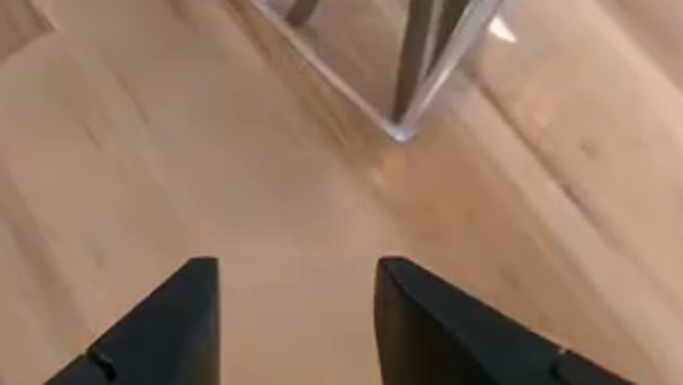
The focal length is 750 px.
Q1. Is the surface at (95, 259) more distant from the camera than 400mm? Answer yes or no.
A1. No

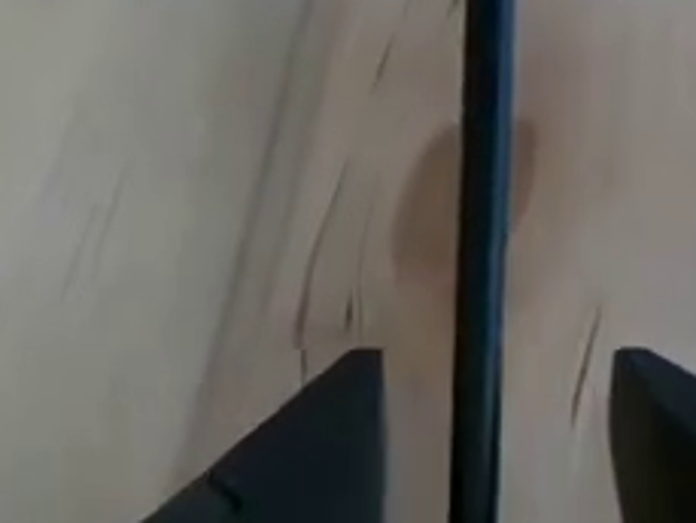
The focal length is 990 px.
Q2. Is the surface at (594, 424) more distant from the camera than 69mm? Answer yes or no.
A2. Yes

